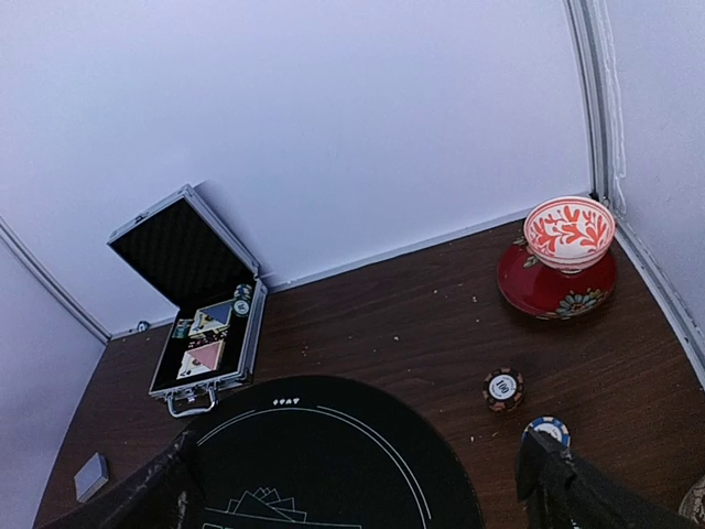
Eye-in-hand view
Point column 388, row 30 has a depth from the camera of 0.407 metres.
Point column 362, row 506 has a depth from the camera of 0.323 metres.
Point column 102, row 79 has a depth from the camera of 0.438 metres.
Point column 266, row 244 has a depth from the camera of 0.633 metres.
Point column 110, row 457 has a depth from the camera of 0.503 metres.
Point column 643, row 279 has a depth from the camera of 0.371 metres.
